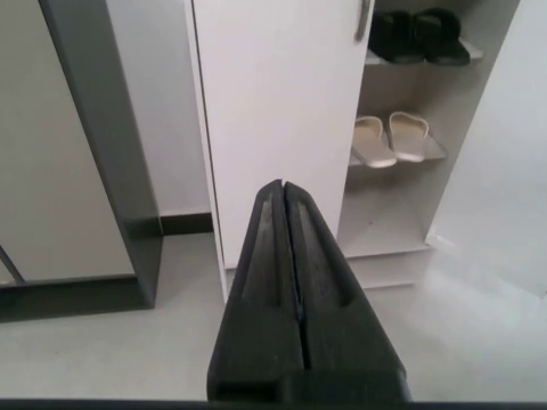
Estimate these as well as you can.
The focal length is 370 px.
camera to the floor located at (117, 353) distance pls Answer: I'd estimate 928 millimetres.
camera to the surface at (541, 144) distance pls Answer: I'd estimate 720 millimetres.
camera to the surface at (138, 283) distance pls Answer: I'd estimate 989 millimetres.
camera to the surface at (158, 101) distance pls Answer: I'd estimate 957 millimetres.
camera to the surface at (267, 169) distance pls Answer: I'd estimate 752 millimetres.
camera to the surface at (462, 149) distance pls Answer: I'd estimate 813 millimetres.
